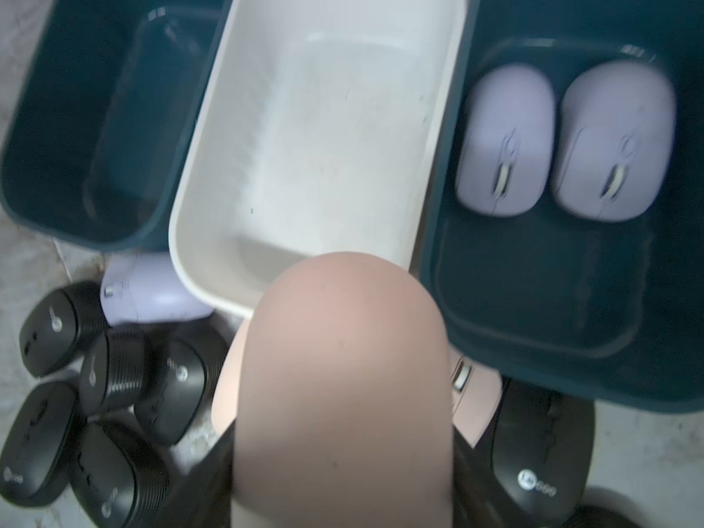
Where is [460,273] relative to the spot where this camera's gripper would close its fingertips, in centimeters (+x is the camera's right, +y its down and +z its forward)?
(8.4, -4.4, 13.0)

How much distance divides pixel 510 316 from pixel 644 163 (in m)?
0.118

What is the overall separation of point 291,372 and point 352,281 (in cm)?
2.5

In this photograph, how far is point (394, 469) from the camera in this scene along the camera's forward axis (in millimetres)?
66

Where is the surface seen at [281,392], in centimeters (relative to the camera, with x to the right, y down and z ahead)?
(-1.7, 2.8, 6.9)

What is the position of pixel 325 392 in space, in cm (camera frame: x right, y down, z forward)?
(-0.6, 2.7, 6.8)

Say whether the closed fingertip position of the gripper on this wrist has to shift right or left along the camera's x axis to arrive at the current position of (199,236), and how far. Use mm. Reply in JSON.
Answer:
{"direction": "left", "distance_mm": 108}

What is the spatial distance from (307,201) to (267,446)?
20.5 centimetres

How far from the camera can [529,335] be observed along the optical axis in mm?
214

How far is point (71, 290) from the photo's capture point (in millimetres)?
246

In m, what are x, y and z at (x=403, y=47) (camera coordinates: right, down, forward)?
(0.042, -0.168, 0.247)

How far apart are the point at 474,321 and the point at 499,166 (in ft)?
0.336

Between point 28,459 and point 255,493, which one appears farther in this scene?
point 28,459

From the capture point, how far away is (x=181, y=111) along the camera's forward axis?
274 mm

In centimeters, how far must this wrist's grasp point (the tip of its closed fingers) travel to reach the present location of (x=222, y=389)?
16.4

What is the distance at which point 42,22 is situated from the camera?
32.1cm

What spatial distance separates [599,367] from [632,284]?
0.060m

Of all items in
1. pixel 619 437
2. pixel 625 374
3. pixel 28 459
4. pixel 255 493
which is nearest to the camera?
pixel 255 493

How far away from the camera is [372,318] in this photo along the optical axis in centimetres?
7.2

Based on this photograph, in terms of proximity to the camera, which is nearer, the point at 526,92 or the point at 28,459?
the point at 526,92

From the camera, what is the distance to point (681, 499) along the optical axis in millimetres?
197

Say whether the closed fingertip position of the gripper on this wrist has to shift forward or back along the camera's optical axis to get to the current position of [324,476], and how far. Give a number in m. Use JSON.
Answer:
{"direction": "back", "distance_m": 0.031}

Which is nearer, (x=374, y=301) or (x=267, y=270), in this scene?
(x=374, y=301)

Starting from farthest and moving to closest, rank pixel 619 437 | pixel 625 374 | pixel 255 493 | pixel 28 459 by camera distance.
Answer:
1. pixel 28 459
2. pixel 619 437
3. pixel 625 374
4. pixel 255 493

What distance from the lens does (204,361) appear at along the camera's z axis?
0.221 metres

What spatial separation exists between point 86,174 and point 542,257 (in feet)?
1.334

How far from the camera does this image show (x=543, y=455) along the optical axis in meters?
0.184
